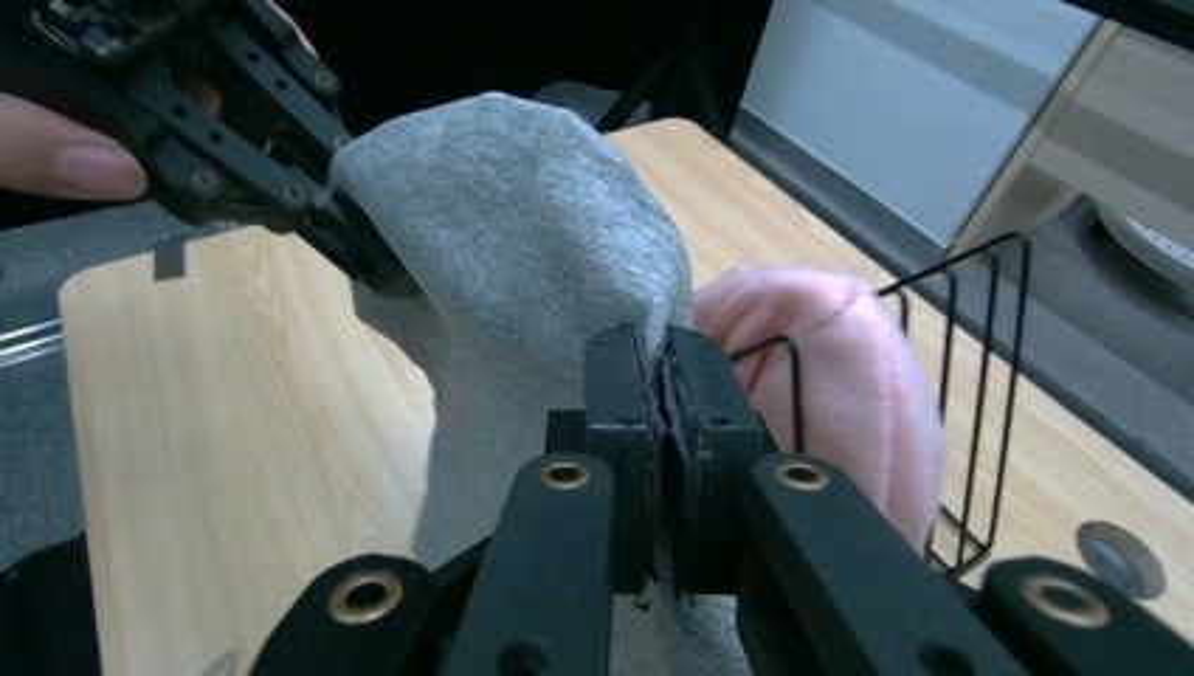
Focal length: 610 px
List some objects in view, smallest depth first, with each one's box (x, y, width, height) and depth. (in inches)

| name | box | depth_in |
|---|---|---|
| pink cloth | [696, 265, 250, 284] | 8.5 |
| black wire basket | [729, 234, 302, 343] | 54.6 |
| black tripod | [597, 0, 132, 141] | 61.3 |

